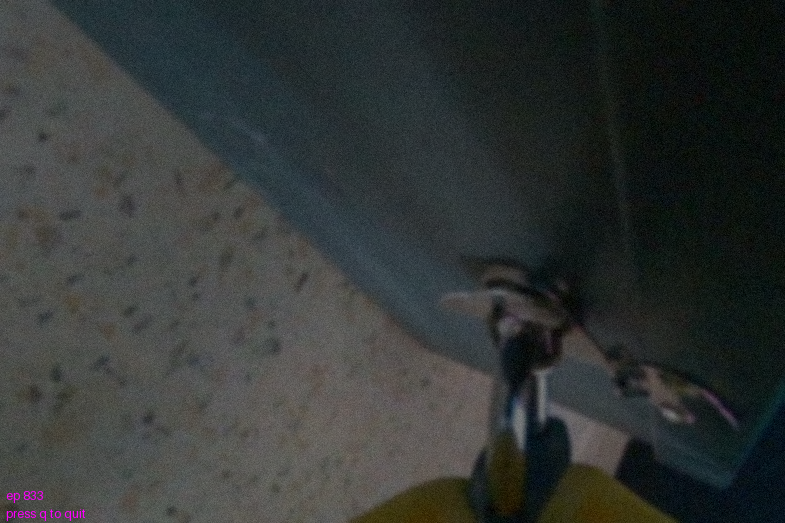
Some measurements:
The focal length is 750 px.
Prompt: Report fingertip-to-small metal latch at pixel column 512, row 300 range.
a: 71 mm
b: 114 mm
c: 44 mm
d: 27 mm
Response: d

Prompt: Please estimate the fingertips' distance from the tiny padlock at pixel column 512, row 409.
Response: 16 mm

